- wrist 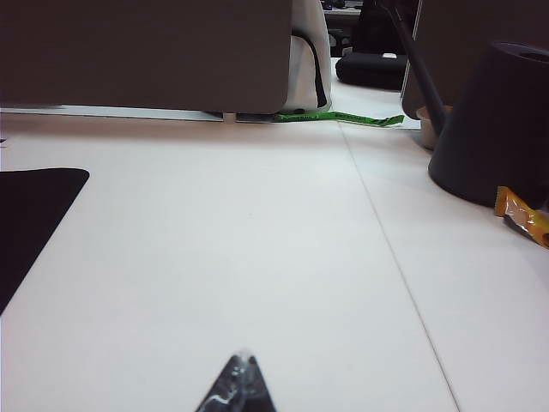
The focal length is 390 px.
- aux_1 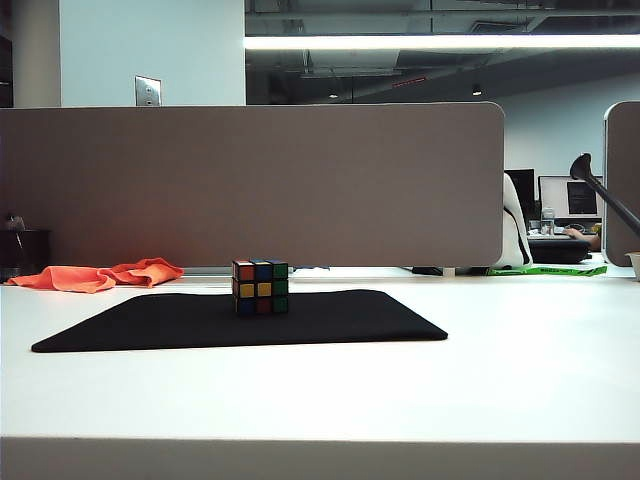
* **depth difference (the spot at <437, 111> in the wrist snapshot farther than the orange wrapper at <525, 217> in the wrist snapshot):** 14 cm
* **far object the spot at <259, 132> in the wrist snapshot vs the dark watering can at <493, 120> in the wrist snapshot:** the spot at <259, 132> in the wrist snapshot
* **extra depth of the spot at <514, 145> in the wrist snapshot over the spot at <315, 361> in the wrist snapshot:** 17 cm
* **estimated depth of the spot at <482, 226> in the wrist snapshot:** 44 cm
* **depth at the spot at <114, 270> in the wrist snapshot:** 34 cm
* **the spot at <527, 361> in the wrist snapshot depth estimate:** 28 cm
